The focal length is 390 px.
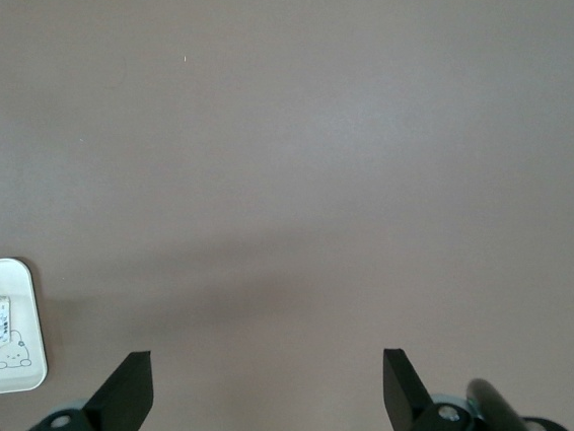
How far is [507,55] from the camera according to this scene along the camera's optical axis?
1.857 ft

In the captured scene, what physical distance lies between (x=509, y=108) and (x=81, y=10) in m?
0.66

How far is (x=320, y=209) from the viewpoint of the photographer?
0.60 m

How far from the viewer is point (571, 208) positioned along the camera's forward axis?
58.6cm

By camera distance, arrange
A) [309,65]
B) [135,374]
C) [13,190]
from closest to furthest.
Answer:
1. [135,374]
2. [309,65]
3. [13,190]

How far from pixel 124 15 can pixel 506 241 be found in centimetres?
67.3

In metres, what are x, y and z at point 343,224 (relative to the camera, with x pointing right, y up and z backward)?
(0.087, -0.014, -0.603)

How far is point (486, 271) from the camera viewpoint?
0.60 meters

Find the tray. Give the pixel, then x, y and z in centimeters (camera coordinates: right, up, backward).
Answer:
[6,375], at (-45.7, -26.1, -64.3)

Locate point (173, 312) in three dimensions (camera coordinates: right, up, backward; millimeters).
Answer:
(-180, -155, -628)

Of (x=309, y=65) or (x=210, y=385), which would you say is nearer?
(x=309, y=65)

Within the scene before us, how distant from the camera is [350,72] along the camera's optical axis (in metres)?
0.58

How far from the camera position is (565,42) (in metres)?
0.56

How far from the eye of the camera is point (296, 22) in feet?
1.88

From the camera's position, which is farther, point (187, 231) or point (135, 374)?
point (187, 231)

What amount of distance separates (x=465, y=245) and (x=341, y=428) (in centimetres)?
35.7

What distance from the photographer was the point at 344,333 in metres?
0.62

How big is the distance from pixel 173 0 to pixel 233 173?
270 mm
